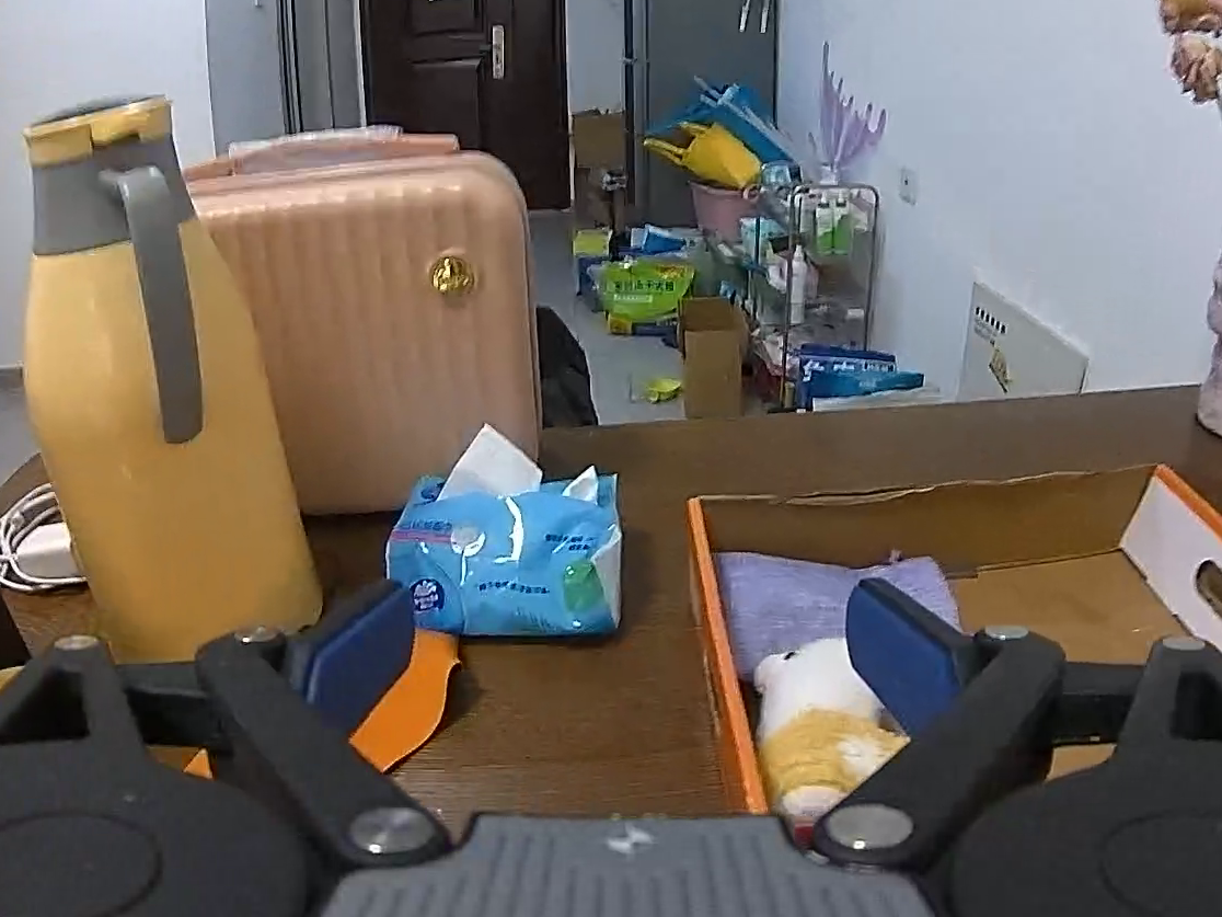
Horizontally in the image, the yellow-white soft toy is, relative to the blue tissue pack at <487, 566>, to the right.
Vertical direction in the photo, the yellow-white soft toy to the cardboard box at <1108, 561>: up.
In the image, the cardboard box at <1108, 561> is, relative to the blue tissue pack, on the right.
